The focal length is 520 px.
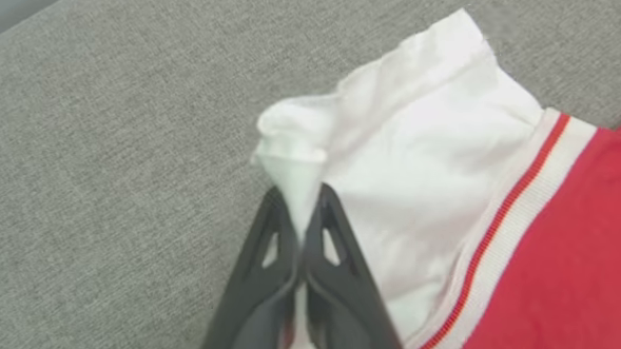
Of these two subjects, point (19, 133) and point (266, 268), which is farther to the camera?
point (19, 133)

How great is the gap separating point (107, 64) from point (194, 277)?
105 mm

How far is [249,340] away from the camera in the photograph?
0.228ft

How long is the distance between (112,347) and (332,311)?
0.417ft

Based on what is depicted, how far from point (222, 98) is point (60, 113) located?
0.228ft

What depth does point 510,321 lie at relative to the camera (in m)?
0.175

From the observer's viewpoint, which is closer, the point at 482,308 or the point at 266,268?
the point at 266,268

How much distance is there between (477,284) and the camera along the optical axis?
0.175 m

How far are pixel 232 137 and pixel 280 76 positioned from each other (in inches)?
1.31

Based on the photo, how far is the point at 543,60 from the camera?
0.212 metres

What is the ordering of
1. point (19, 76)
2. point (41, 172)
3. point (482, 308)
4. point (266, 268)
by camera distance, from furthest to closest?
point (19, 76) > point (41, 172) > point (482, 308) > point (266, 268)

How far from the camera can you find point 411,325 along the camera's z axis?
166 mm

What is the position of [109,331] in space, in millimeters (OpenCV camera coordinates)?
(-69, 54, 175)

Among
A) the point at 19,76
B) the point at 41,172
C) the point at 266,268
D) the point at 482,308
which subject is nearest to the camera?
the point at 266,268

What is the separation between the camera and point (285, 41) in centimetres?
21.8

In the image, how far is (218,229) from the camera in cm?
18.7

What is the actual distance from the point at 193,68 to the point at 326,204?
0.141 meters

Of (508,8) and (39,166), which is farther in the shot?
(508,8)

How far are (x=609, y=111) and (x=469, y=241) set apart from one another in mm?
84

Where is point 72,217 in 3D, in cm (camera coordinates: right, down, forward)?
(-9.0, 1.6, 19.1)

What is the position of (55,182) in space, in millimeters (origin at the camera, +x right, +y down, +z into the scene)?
(-100, 3, 196)

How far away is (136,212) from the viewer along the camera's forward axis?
0.191m

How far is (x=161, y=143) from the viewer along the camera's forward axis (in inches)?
7.92
